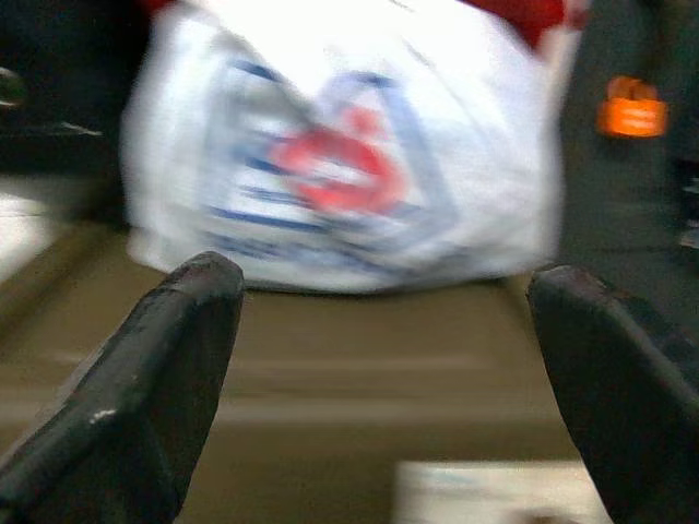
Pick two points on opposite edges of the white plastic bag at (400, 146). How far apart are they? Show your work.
Real span ≈ 31.1 cm
Endpoints: (125, 146), (551, 146)
Span in the image = 551 - 125 = 426 px
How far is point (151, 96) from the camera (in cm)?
30.6
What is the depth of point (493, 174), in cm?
29.7
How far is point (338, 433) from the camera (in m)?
0.219
